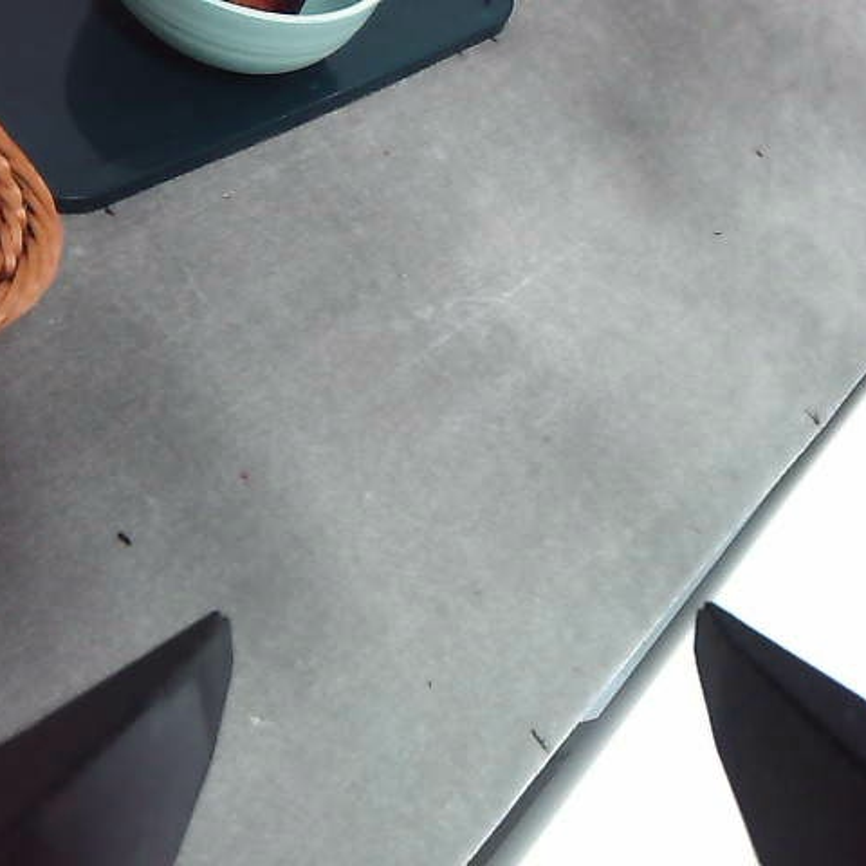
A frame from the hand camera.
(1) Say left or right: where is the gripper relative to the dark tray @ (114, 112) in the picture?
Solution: Right.
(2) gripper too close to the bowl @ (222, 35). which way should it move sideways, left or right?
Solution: Right.
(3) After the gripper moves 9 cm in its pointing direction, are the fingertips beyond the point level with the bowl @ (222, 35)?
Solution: Nope.
